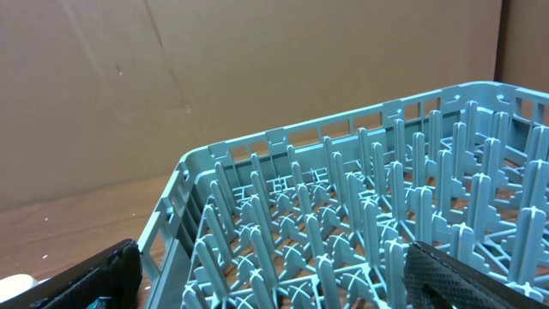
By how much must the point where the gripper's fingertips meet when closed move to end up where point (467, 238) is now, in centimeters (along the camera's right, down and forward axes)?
(15.2, 3.1, 11.9)

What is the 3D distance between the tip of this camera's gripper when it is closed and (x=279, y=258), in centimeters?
26.3

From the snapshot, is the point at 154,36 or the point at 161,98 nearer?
the point at 154,36

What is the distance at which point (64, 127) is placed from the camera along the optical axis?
590 mm

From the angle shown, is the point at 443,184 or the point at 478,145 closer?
the point at 443,184

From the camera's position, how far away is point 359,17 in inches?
20.58

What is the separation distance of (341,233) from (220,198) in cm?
16.6

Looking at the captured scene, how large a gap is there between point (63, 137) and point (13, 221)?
215 mm

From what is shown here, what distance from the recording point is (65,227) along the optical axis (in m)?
0.525

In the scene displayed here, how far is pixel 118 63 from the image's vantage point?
1.775 ft

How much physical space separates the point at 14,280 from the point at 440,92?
0.571 m

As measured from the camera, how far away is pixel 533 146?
339 millimetres

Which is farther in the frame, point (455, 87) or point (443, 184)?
point (455, 87)

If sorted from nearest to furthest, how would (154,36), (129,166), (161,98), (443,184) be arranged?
1. (443,184)
2. (154,36)
3. (161,98)
4. (129,166)

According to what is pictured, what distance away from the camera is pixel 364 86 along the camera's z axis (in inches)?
22.77

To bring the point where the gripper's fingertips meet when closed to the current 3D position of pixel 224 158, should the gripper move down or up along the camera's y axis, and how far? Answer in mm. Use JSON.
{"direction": "up", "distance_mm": 27}

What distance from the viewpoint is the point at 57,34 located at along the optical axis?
0.514 metres

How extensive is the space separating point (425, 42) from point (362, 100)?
0.160 meters

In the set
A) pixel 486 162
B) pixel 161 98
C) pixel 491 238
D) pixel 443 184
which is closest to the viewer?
pixel 491 238

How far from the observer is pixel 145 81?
21.95 inches

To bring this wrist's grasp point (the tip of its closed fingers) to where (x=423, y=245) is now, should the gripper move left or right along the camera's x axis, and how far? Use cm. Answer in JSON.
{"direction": "right", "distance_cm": 4.8}

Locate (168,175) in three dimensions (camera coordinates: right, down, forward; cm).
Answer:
(-23.4, 5.0, 62.9)

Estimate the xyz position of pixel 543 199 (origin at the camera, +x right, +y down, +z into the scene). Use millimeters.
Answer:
(266, 45, 271)

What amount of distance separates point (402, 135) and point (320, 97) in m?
0.208

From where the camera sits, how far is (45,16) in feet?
1.644

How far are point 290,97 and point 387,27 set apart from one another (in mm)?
228

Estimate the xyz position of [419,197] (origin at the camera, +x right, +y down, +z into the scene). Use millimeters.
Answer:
(137, 41, 259)
